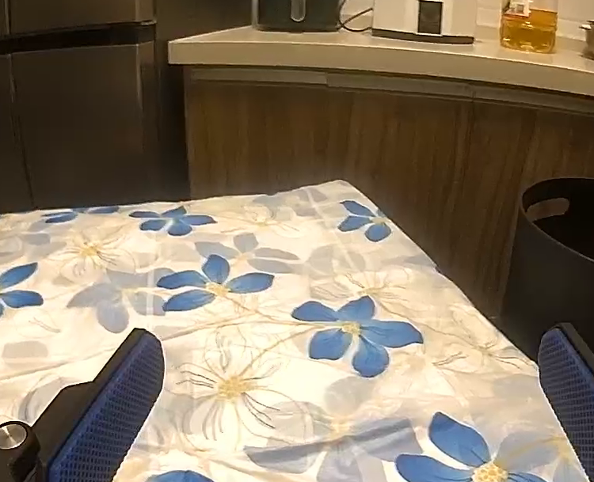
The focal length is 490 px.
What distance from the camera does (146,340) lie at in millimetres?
109

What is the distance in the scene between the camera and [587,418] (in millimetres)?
81

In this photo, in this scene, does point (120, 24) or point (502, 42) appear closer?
point (120, 24)

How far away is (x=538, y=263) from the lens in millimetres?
379

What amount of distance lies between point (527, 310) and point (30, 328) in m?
0.43

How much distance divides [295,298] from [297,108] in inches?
25.50

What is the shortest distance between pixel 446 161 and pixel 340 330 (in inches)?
26.66

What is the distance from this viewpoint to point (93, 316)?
37.4 centimetres

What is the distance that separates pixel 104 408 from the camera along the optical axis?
8.7 cm

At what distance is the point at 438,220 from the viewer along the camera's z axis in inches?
40.10

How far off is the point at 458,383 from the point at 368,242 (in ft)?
0.77

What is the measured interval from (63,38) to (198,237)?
26.16 inches

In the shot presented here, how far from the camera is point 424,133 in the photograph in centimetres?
94.0

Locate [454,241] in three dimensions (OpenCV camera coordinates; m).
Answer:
(0.342, 0.002, 1.033)

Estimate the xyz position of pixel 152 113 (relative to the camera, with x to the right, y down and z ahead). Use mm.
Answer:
(-300, -255, 951)

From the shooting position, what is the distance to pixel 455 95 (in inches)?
35.07

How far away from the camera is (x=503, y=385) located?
1.054 ft

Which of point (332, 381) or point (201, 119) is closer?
point (332, 381)

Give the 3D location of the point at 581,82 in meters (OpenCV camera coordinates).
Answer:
(0.548, -0.303, 0.797)

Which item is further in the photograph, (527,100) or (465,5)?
(465,5)

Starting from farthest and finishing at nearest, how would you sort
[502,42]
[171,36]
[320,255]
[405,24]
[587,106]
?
[502,42] → [405,24] → [171,36] → [587,106] → [320,255]

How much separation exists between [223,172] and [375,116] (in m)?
0.36

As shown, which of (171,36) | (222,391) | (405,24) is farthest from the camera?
(405,24)
